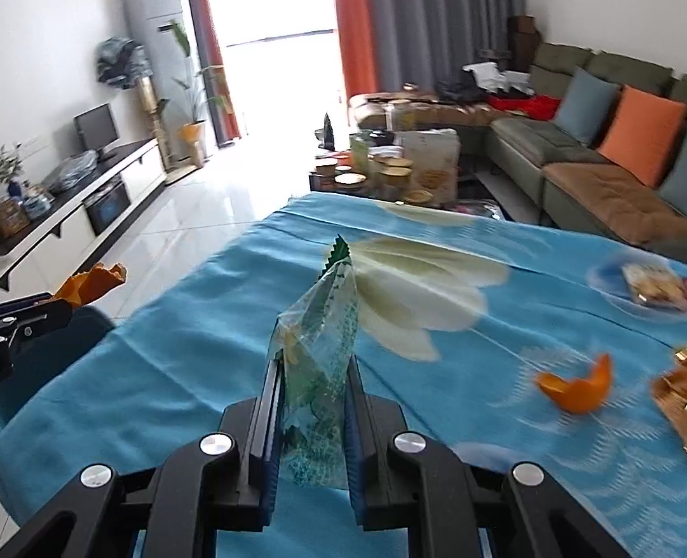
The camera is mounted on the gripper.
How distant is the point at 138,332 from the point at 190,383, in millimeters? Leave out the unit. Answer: 81
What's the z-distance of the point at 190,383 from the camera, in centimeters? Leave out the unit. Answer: 24.1
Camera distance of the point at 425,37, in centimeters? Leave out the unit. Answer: 308.1
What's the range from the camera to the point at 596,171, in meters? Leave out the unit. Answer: 1.366
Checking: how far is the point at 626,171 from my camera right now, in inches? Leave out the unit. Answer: 53.7
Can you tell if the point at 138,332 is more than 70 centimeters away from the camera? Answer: nope
